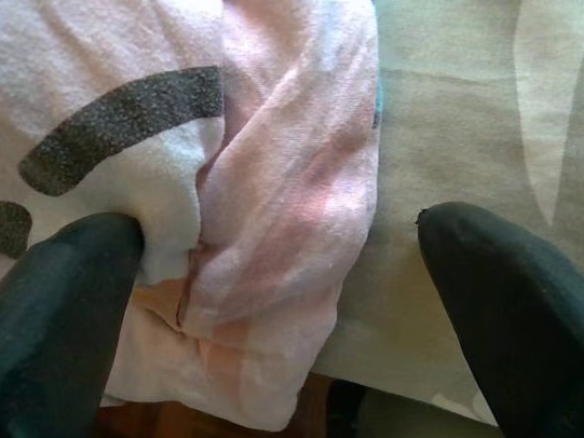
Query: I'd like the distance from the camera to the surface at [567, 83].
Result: 0.10 m
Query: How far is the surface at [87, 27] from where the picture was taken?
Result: 0.08 m
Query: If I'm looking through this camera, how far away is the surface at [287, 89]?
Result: 0.09 m
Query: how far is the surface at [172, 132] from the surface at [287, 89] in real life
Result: 0.03 m
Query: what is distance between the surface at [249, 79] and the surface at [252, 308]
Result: 0.05 m
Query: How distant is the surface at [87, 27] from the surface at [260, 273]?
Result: 0.06 m
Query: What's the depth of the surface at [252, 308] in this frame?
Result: 0.11 m
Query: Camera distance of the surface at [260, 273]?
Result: 0.10 m
